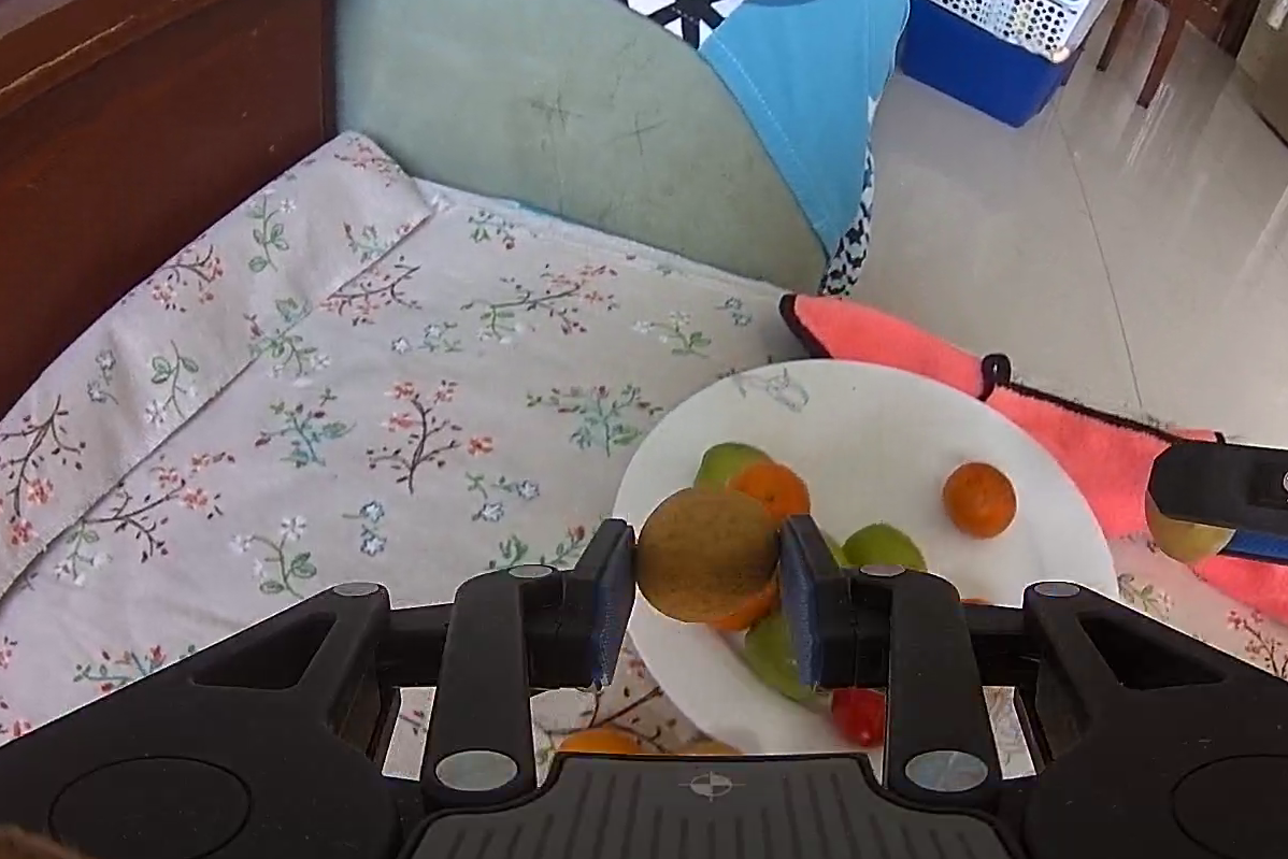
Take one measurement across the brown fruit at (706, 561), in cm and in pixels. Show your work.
Physical size ~ 2.5 cm
Edge pixels: (706, 488), (706, 623)
Size in pixels = 623 - 488 = 135 px
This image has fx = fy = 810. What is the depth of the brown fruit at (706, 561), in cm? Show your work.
Distance = focal length * physical size / size in pixels = 810 * 2.5 / 135 = 15.0 cm
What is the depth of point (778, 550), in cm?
14.1
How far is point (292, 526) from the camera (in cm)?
26.6
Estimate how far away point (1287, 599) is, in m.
0.31
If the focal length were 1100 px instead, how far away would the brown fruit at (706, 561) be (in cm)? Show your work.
Distance = focal length * physical size / size in pixels = 1100 * 2.5 / 135 = 20.4 cm
